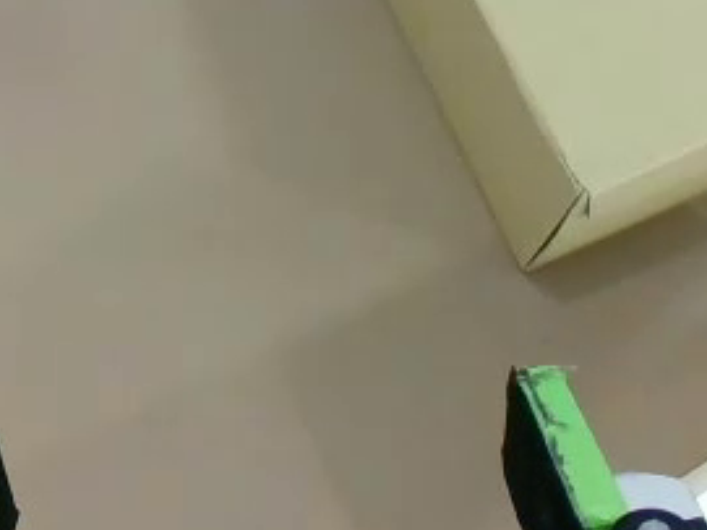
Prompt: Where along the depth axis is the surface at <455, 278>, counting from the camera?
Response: 489 mm

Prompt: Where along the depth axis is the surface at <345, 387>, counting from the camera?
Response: 472 mm

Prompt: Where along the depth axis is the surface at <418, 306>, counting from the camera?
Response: 485 mm

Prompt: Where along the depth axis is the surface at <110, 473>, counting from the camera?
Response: 457 mm

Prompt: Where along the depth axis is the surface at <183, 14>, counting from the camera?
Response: 527 mm

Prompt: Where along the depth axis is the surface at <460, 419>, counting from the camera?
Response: 470 mm

